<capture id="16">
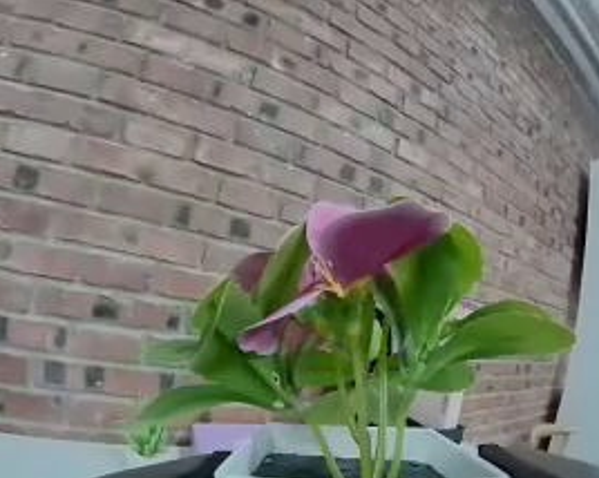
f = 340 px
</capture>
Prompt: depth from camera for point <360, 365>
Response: ~0.085 metres

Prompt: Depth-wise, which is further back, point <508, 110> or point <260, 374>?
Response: point <508, 110>

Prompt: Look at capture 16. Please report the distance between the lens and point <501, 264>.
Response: ~0.960 metres

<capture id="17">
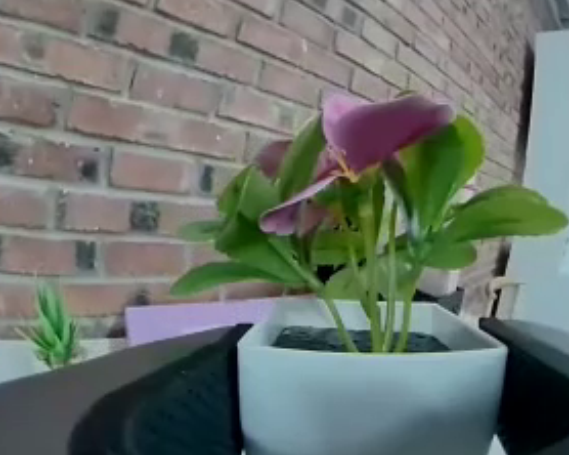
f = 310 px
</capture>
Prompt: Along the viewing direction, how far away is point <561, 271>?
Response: ~0.983 metres

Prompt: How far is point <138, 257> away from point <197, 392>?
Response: ~0.403 metres

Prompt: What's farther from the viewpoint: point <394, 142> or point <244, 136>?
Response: point <244, 136>

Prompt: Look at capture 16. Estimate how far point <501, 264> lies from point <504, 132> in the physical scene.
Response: ~0.452 metres

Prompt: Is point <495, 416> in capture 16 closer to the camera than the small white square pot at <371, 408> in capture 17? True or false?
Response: false

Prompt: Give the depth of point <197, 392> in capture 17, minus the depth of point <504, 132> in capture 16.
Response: -0.924 metres

